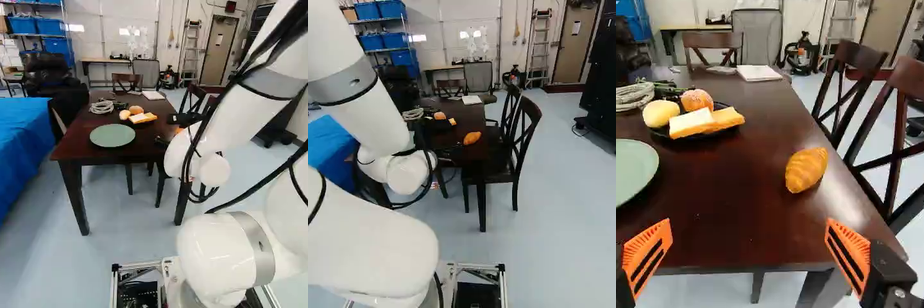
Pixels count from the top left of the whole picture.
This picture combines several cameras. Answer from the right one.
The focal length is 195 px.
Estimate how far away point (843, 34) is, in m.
4.05
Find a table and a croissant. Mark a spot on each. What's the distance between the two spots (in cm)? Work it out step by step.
Table: at (740, 197), depth ≈ 33.4 cm
Croissant: at (806, 170), depth ≈ 33.6 cm
Difference in the image plane ≈ 12.3 cm
Depth difference = 33.6 - 33.4 = 0.2 cm
Total distance = sqrt(difference in the image plane^2 + depth difference^2) = sqrt(12.3^2 + 0.2^2) = 12.3 cm
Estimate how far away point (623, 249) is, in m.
0.12
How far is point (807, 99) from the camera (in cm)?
295.0
